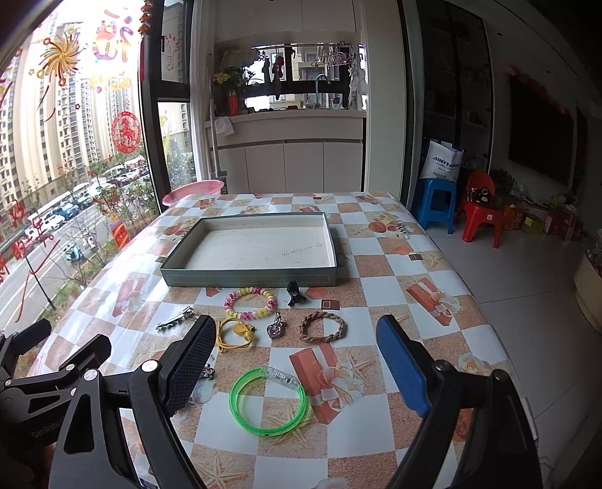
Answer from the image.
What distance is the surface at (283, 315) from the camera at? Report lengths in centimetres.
30.6 centimetres
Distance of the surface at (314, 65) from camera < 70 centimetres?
no
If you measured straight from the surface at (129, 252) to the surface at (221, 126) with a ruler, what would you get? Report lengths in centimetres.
136.6 centimetres
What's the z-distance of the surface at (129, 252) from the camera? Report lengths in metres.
0.443 metres
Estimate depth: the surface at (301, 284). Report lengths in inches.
13.7 inches
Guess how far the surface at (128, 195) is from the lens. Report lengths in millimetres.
1005 millimetres
